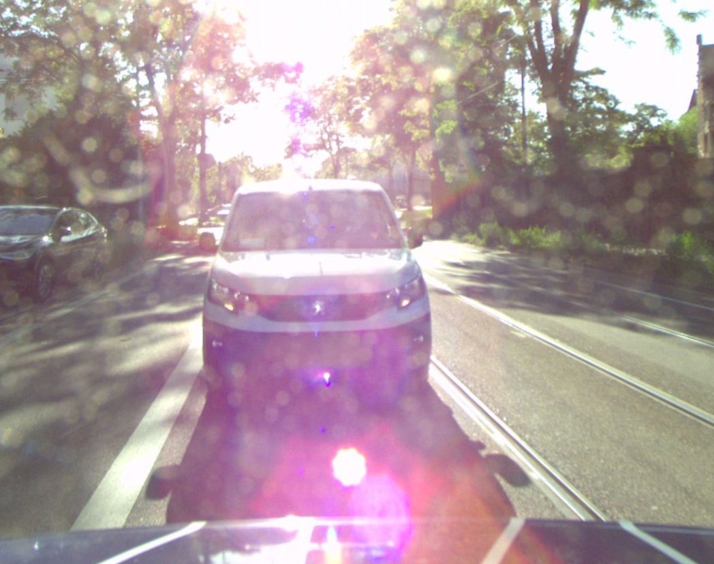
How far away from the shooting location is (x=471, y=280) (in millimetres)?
13048

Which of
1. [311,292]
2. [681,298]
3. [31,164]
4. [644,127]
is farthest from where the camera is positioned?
[644,127]

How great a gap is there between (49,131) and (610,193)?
23.0m

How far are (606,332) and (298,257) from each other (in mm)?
4678

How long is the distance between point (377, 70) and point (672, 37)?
570 inches

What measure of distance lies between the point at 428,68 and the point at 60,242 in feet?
58.4

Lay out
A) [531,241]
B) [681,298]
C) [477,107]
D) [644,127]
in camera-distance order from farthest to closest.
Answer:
[644,127] > [477,107] > [531,241] > [681,298]

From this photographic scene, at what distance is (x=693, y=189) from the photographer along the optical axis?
53.1 ft

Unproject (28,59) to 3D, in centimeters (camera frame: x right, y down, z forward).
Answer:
(-841, -563, 1460)

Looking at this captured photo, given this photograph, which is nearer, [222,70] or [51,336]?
[51,336]

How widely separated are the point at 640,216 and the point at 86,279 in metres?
15.0

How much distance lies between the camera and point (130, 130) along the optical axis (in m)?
33.5

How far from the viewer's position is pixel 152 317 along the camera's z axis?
30.8 feet

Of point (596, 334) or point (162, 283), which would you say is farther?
point (162, 283)

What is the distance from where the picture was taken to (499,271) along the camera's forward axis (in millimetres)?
14552

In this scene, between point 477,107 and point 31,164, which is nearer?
point 31,164

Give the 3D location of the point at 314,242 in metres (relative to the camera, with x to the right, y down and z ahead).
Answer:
(-0.49, -0.43, 6.57)

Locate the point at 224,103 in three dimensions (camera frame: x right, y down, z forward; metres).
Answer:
(-8.77, -11.66, 38.74)

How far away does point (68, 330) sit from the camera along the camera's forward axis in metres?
8.60

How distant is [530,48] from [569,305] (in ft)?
26.4

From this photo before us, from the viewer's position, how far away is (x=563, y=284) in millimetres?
12508

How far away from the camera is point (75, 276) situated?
1138 centimetres

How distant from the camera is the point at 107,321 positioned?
918 centimetres
